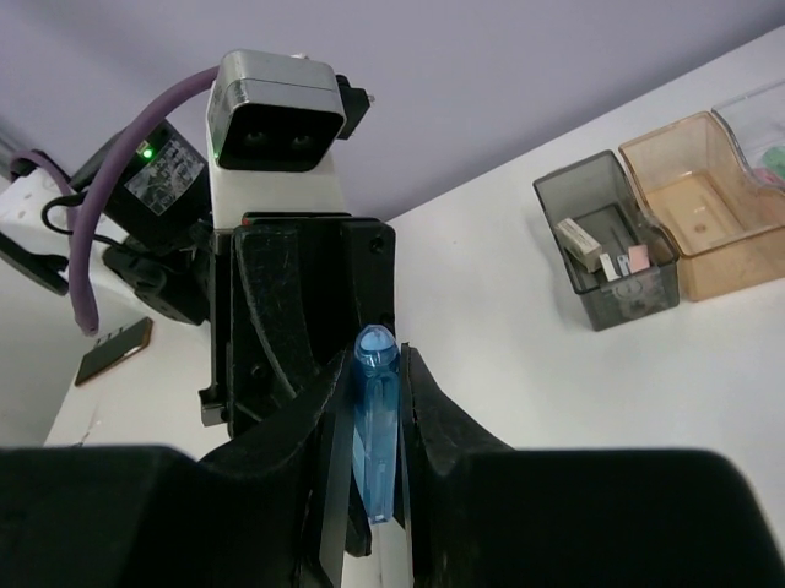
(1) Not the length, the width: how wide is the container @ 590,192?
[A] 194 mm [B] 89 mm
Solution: [B]
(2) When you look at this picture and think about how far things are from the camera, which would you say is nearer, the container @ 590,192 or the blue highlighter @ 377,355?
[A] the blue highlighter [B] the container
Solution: [A]
